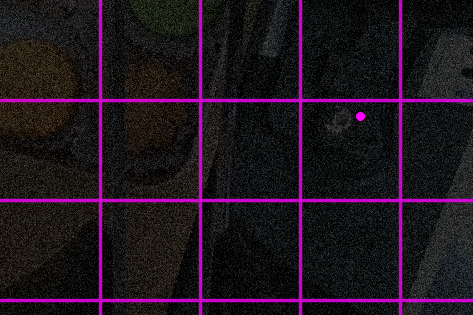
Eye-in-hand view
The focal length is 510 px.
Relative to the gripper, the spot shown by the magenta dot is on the right.
